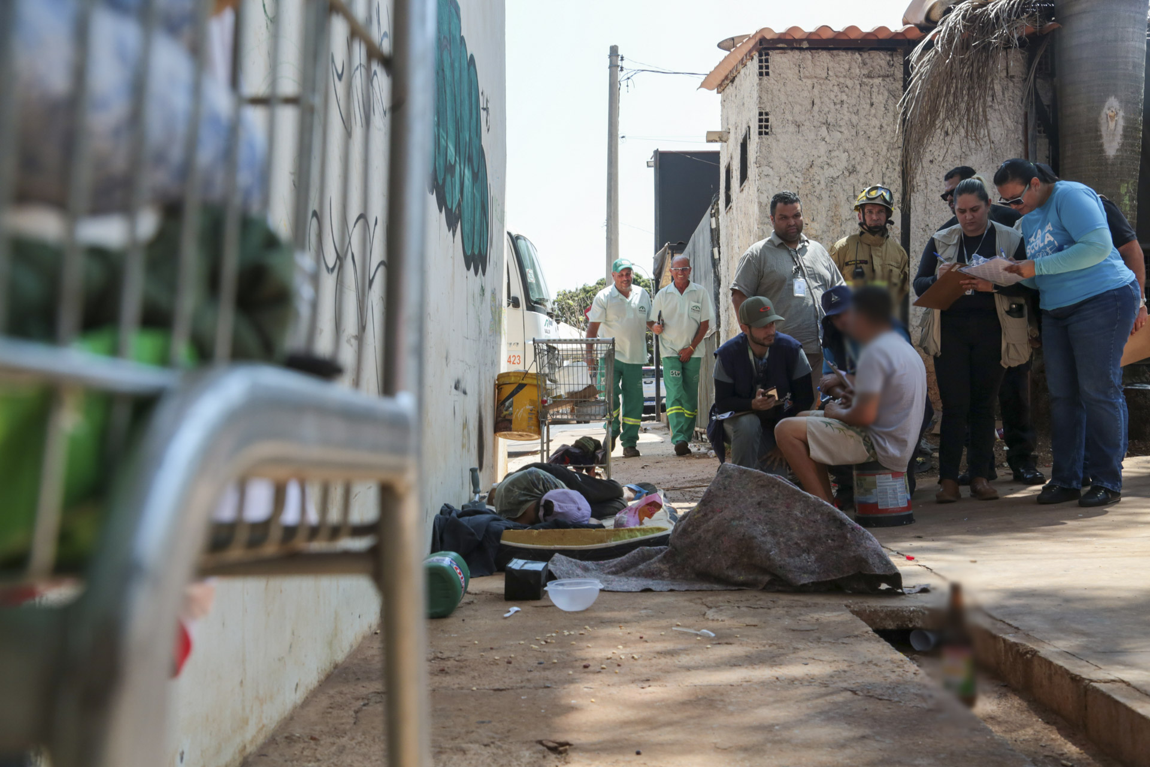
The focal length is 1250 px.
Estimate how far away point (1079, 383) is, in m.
5.875
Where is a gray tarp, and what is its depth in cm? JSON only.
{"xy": [751, 546], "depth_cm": 470.5}
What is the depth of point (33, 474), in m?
1.485
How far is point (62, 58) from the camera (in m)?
1.519
